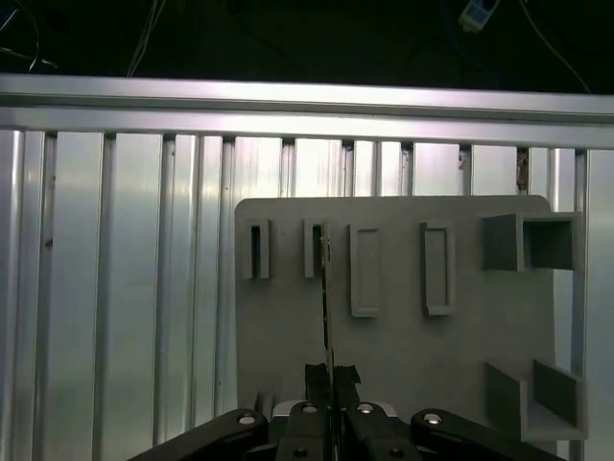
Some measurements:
distant one of the surface at 336,34, the surface at 450,293: surface at 336,34
Euclidean the surface at 200,103–the surface at 486,339 (centimetres): 24.6
estimated depth of the surface at 36,160 (centimetres): 25.3
